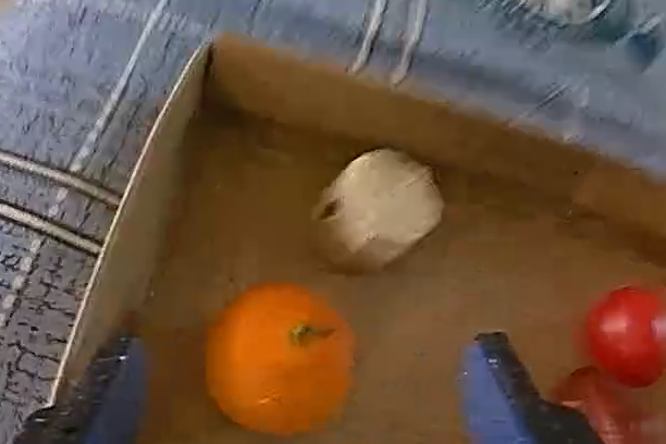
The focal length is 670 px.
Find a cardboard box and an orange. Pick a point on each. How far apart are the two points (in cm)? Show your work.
Cardboard box: at (137, 223), depth ≈ 15.5 cm
Orange: at (279, 359), depth ≈ 14.5 cm
Difference in the image plane ≈ 4.5 cm
Depth difference = 15.5 - 14.5 = 1.0 cm
Distance = √(difference in the image plane² + depth difference²) = √(4.5² + 1.0²) = 4.6 cm
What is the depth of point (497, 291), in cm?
20.3
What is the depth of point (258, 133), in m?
0.202
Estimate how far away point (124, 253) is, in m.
0.149
